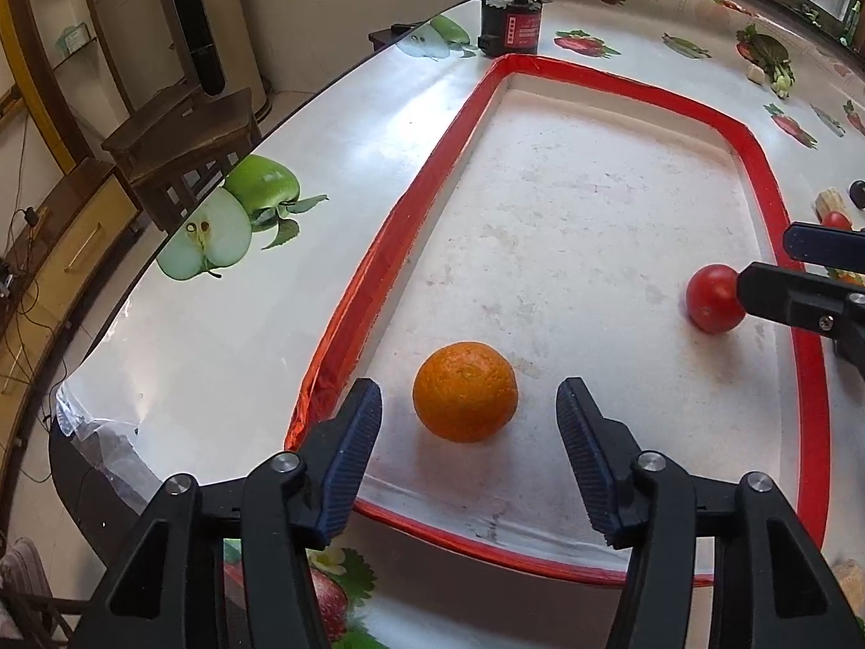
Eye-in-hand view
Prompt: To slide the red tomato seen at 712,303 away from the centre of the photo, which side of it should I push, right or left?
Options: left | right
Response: left

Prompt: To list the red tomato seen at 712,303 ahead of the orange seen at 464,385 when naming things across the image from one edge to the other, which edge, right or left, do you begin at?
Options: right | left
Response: right

